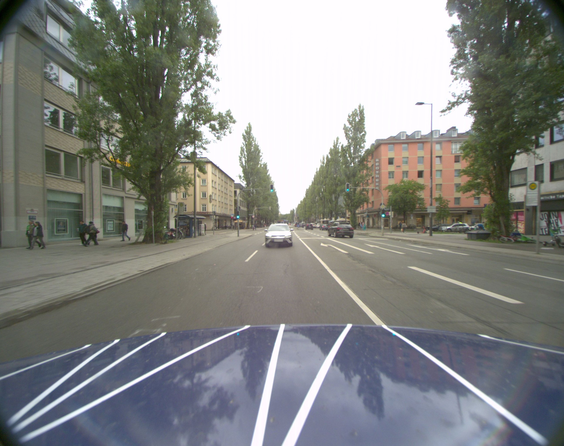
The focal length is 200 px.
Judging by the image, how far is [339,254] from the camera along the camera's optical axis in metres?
9.89

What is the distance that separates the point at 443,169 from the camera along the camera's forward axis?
4106cm

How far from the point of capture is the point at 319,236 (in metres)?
23.3

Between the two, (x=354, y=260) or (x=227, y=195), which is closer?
(x=354, y=260)

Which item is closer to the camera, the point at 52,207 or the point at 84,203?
the point at 52,207

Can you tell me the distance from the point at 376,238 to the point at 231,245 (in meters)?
14.5

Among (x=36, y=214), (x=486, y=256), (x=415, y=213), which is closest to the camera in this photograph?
(x=486, y=256)

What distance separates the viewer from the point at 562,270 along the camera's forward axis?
271 inches

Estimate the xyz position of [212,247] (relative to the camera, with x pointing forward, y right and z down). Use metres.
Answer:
(14.29, -5.11, 1.56)

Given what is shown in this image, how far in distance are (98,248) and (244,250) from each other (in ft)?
33.0

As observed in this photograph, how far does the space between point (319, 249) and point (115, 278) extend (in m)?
9.03

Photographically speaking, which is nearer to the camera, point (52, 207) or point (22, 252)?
point (22, 252)

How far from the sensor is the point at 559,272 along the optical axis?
21.6ft

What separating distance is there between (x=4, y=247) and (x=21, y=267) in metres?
8.97

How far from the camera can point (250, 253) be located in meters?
11.1

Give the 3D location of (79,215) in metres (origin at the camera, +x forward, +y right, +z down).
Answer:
(16.94, -17.37, -0.79)

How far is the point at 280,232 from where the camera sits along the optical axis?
13293 mm

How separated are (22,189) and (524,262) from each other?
27889 mm

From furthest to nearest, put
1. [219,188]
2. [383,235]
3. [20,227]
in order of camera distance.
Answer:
[219,188], [383,235], [20,227]

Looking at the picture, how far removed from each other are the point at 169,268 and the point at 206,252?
161 inches

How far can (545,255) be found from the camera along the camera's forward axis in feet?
30.2

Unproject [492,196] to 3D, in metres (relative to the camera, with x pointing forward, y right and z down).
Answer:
(14.60, 15.45, -2.15)

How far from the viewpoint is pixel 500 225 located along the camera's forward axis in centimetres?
1473
